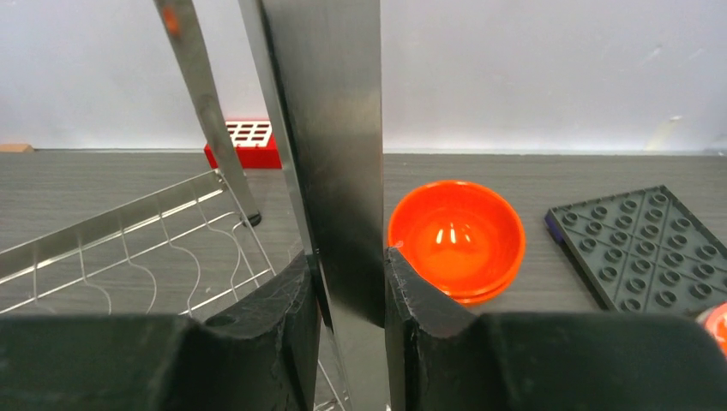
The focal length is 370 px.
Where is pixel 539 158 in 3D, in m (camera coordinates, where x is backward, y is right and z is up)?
(-0.467, 0.228, 0.065)

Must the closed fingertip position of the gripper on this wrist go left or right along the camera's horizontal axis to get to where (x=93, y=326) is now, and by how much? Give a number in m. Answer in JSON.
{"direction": "left", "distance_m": 0.021}

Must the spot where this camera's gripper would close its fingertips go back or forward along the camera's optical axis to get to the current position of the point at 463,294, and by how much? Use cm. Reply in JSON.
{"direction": "forward", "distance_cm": 13.7}

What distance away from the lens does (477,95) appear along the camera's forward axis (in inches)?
17.84

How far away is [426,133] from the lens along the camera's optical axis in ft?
1.63

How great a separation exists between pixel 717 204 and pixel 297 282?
0.51 meters

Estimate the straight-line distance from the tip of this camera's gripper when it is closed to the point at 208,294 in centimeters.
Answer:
26.7

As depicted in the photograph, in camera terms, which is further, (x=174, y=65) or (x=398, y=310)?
(x=174, y=65)

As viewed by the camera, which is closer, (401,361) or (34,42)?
(401,361)

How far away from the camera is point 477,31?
0.40m

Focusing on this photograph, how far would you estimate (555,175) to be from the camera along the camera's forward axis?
445 millimetres

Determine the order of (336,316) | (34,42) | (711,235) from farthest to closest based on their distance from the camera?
(34,42)
(711,235)
(336,316)

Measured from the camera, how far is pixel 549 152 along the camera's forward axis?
477 mm

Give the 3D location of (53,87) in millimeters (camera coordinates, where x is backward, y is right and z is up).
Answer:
(-483, -403, 162)

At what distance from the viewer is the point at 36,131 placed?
0.54m

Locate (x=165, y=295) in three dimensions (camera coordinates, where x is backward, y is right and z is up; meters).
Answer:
(-0.365, -0.191, -0.085)

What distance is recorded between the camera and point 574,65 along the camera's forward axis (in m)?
0.42

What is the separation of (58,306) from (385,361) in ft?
1.25

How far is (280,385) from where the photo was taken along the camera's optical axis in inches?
2.73

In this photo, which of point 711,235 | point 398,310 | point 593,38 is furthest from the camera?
point 593,38

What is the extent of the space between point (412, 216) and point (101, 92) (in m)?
0.45

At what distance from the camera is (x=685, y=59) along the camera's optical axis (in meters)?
0.40

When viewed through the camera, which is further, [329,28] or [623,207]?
[623,207]

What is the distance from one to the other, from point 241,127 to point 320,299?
42.5cm

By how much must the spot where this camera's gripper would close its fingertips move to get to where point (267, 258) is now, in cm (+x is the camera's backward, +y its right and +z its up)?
(-23.7, -9.3, -3.2)

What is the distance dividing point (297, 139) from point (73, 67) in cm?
53.8

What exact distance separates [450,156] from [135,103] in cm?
42.5
